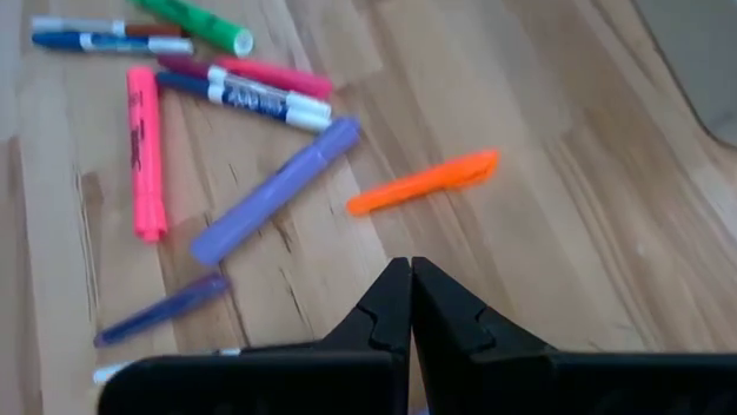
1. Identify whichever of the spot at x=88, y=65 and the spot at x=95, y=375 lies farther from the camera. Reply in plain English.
In terms of distance to the camera, between the spot at x=88, y=65 and the spot at x=95, y=375 the larger belongs to the spot at x=88, y=65.
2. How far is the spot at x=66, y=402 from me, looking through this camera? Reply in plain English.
The spot at x=66, y=402 lies at roughly 223 mm from the camera.
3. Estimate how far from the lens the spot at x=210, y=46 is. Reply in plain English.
Seen from the camera, the spot at x=210, y=46 lies at a depth of 275 mm.
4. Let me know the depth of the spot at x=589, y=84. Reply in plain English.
The spot at x=589, y=84 has a depth from the camera of 217 mm.
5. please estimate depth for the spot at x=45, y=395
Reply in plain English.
The distance from the camera to the spot at x=45, y=395 is 226 mm.
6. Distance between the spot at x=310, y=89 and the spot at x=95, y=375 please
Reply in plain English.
The vector from the spot at x=310, y=89 to the spot at x=95, y=375 has a length of 212 mm.
